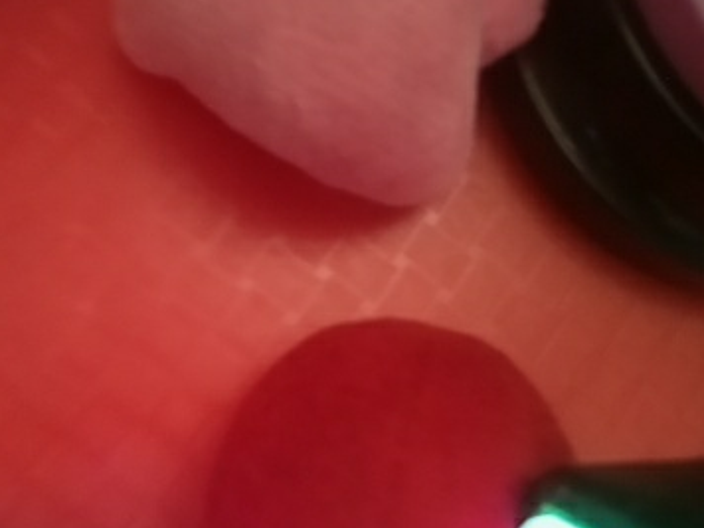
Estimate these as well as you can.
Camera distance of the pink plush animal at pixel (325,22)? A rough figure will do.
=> Roughly 7 cm.
